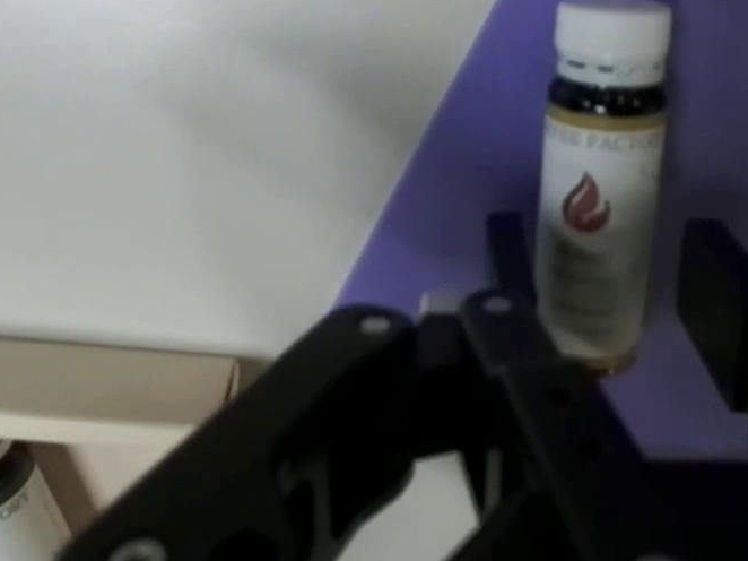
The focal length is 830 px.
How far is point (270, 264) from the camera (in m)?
0.186
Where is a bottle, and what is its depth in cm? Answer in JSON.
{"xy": [614, 29], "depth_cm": 15.7}
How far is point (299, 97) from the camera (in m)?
0.172
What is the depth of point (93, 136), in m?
0.172
